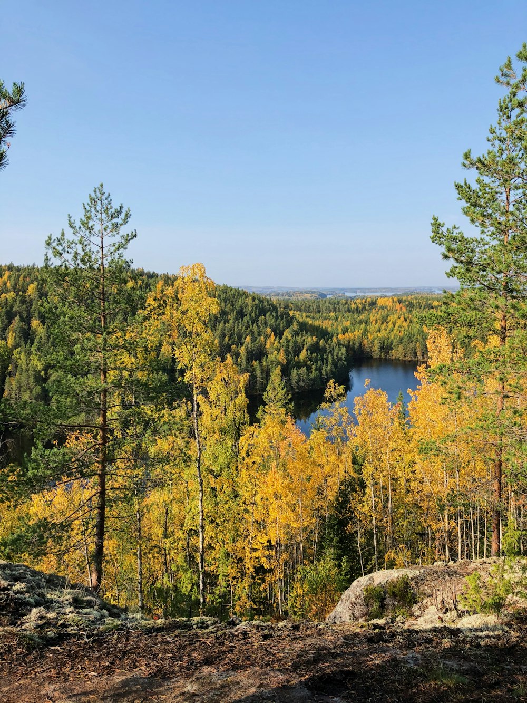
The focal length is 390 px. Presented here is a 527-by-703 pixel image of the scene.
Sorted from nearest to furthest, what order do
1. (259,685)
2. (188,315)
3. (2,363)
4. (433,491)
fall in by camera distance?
1. (259,685)
2. (188,315)
3. (2,363)
4. (433,491)

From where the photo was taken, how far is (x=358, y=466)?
1008 inches

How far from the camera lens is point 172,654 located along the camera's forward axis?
5.33 meters

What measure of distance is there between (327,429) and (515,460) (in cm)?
1948

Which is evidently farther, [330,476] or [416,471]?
[330,476]

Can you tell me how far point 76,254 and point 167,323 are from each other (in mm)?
3065

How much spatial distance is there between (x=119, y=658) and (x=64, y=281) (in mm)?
7934

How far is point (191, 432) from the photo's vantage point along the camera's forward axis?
14500 mm

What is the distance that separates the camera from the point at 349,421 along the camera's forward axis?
25656mm

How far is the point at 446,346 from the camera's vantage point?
1998 cm

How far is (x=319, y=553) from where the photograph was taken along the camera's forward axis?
856 inches

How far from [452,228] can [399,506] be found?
16329 millimetres

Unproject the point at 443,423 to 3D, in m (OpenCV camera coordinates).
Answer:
(7.72, 3.08, 16.62)

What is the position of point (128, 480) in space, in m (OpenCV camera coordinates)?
(-3.77, 3.62, 10.85)

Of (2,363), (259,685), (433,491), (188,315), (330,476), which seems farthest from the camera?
(330,476)

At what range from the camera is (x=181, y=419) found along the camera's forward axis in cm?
1065

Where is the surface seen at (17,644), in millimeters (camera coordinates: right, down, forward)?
(-3457, 4105, 5438)

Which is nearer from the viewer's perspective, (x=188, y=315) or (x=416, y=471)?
(x=188, y=315)

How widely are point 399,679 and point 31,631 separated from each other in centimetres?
520

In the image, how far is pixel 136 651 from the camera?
214 inches

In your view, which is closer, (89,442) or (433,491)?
(89,442)

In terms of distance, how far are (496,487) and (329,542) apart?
35.8 ft

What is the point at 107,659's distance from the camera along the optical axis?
17.0ft
